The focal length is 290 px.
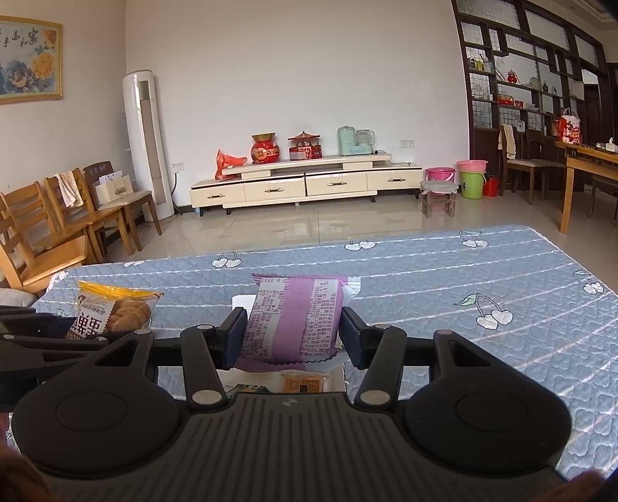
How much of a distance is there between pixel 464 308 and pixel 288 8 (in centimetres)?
299.9

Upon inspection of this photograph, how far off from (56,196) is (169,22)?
214.5 centimetres

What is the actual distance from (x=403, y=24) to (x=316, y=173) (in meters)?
1.79

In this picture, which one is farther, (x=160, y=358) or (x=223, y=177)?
(x=223, y=177)

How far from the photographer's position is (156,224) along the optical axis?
2.42 meters

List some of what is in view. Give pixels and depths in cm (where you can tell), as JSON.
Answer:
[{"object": "purple snack packet", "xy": [295, 321], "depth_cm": 12.5}, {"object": "wooden table", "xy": [568, 187]}]

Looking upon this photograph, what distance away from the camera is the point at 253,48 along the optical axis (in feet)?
7.36

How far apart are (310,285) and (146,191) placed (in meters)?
2.74

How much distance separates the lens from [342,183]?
251.5 cm

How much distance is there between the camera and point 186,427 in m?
0.05

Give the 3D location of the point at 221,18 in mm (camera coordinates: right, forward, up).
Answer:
(-797, 2107, 2372)

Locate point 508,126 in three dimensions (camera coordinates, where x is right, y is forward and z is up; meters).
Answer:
(2.118, 2.184, 1.310)

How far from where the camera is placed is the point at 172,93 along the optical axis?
8.101 ft

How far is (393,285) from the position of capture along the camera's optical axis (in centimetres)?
42.6

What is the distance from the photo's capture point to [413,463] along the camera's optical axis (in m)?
0.04

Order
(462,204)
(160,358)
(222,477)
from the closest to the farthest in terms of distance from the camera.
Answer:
(222,477), (160,358), (462,204)

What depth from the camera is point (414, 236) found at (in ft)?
1.90

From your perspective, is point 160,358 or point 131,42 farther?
point 131,42
